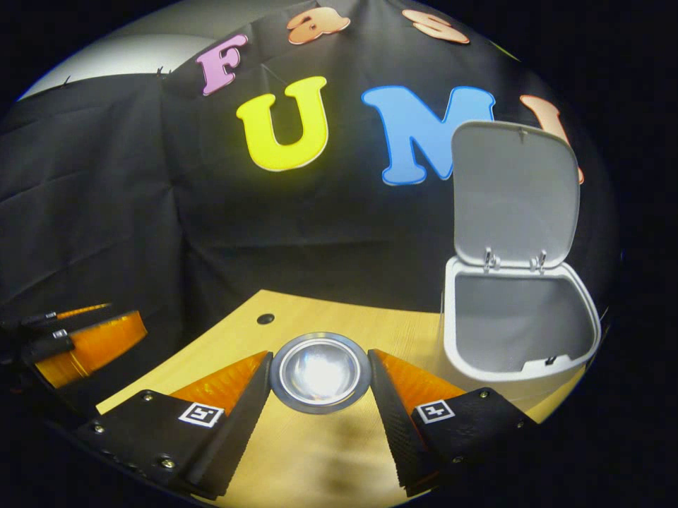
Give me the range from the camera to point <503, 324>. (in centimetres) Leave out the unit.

27.5

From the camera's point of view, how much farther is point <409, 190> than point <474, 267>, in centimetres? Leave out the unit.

25.4

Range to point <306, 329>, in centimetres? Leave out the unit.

52.6

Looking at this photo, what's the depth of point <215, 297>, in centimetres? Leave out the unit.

87.9

